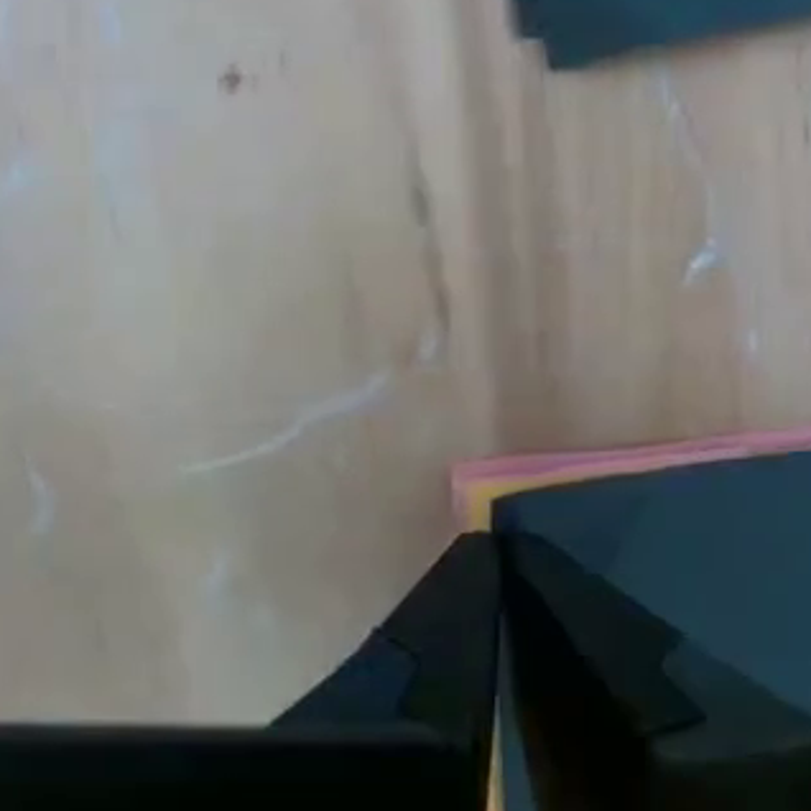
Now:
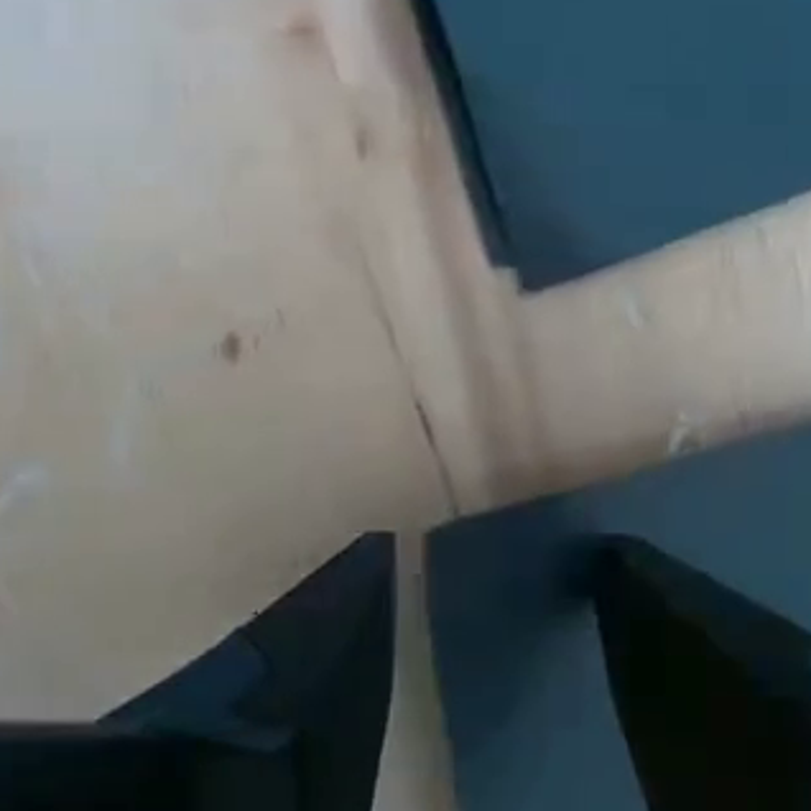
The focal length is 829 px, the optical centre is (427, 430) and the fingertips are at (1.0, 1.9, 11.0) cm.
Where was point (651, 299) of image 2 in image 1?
[701, 105]
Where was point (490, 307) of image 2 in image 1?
[510, 83]
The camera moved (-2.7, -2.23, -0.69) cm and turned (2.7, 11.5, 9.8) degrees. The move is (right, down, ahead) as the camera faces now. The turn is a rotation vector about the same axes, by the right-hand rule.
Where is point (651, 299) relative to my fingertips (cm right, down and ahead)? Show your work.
Match in image 1: (701, 105)
Lens distortion: small
Without the rotation = (701, 105) rotated by (-2.7, -11.5, -9.8) degrees = (471, 135)
Shift in x = 471 - 651 = -180 px
Pixels from centre = 471 - 427 = 44 px
Depth = (focal length · move right - pixels from centre · move ahead) / shift = (829 · (-2.7) - 44 · (-0.69)) / (-180) = (-2238.3 - (-30.36)) / (-180) = -2207.94 / (-180) = 12.3 cm
Right of the camera = (x - centre x) · depth / focal length = (651 - 427) · 12.3 / 829 = 3.3 cm
Down from the camera = (y - centre y) · depth / focal length = (299 - 430) · 12.3 / 829 = -1.9 cm
Offset = (right, down, depth) - fingertips = (3.3, -1.9, 12.3) - (1.0, 1.9, 11.0) = (2.3, -3.8, 1.3) cm
Would the fingertips close on that exact spot? no
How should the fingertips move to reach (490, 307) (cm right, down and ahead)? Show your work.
Match in image 1: (510, 83)
Lens distortion: small
Without the rotation = (510, 83) rotated by (-2.7, -11.5, -9.8) degrees = (287, 131)
Shift in x = 287 - 490 = -203 px
Pixels from centre = 287 - 427 = -140 px
Depth = (focal length · move right - pixels from centre · move ahead) / shift = (829 · (-2.7) - (-140) · (-0.69)) / (-203) = (-2238.3 - 96.6) / (-203) = -2334.9 / (-203) = 11.5 cm
Right of the camera = (x - centre x) · depth / focal length = (490 - 427) · 11.5 / 829 = 0.9 cm
Down from the camera = (y - centre y) · depth / focal length = (307 - 430) · 11.5 / 829 = -1.7 cm
Offset = (right, down, depth) - fingertips = (0.9, -1.7, 11.5) - (1.0, 1.9, 11.0) = (-0.1, -3.6, 0.5) cm
Would the fingertips close on that exact spot? no
